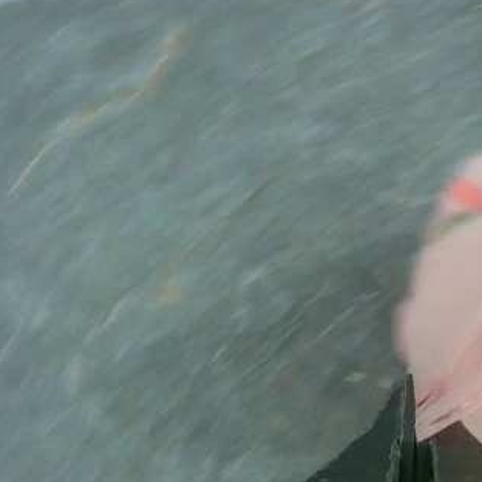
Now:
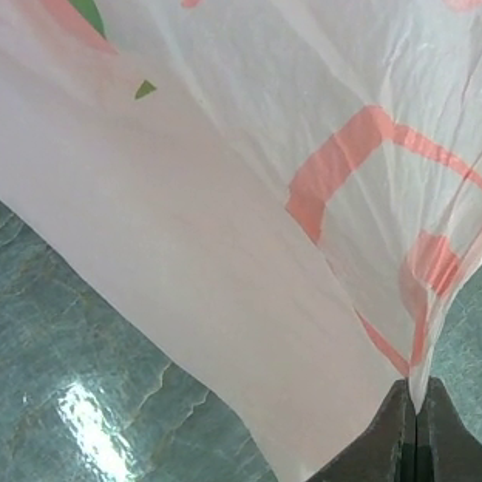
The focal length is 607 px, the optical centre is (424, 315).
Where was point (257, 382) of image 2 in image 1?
hidden
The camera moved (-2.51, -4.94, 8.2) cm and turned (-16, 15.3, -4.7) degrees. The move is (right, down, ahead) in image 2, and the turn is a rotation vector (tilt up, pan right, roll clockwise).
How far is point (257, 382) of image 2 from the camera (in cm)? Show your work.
Same point in image 1: hidden, so can't triangulate
Depth ~ 30.3 cm
